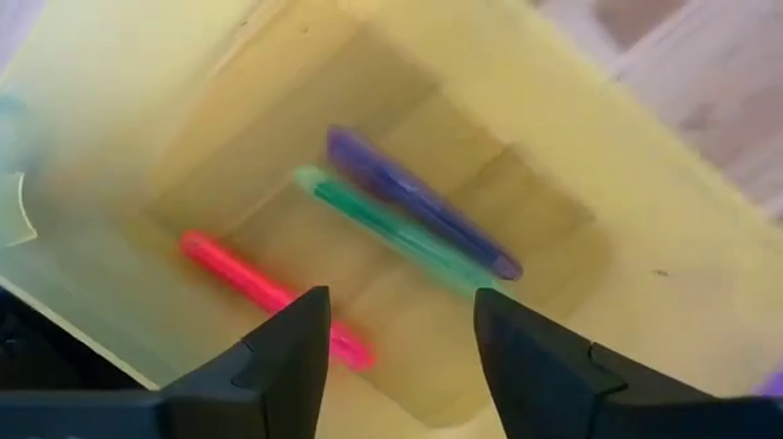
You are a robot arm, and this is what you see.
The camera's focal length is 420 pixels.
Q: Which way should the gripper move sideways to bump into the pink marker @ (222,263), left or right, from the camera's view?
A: left
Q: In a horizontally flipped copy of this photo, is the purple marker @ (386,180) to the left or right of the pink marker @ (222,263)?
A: left
